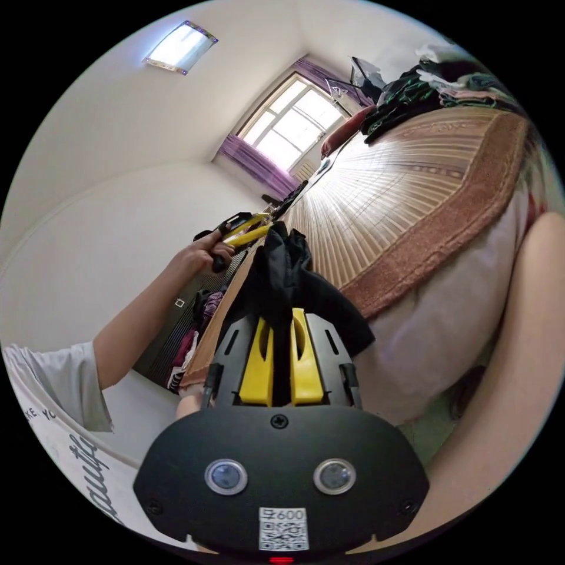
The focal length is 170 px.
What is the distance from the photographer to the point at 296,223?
76.9 cm

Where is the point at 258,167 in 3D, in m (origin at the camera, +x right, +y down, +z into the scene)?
(-0.624, -3.560, 4.106)

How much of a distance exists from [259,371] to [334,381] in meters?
0.033

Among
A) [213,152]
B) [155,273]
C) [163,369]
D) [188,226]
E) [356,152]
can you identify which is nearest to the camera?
[356,152]

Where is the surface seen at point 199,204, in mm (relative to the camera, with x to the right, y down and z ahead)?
(-1598, -1674, 2840)

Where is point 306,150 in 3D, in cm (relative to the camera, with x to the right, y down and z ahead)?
(73.6, -383.6, 363.7)

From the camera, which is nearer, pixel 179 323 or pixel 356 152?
pixel 356 152

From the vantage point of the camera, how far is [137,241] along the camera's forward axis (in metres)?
1.654

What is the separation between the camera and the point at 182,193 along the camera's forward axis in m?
2.672

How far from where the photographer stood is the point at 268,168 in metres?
4.095

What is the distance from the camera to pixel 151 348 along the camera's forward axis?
1203 mm

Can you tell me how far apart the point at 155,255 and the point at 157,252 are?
0.063 meters

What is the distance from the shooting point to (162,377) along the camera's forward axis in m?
1.145

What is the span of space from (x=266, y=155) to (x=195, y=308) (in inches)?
187.27

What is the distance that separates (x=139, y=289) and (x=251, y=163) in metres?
4.567

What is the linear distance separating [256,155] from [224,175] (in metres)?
1.131

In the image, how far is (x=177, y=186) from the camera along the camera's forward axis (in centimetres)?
267.4

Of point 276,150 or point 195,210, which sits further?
point 276,150

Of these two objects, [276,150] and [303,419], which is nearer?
[303,419]

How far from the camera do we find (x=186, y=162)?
321.8 centimetres

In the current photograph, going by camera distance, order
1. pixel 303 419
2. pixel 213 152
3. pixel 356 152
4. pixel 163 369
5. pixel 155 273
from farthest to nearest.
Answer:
pixel 213 152 > pixel 155 273 > pixel 163 369 > pixel 356 152 > pixel 303 419

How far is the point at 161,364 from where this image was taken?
119.8 centimetres

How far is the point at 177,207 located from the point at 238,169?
2912 mm
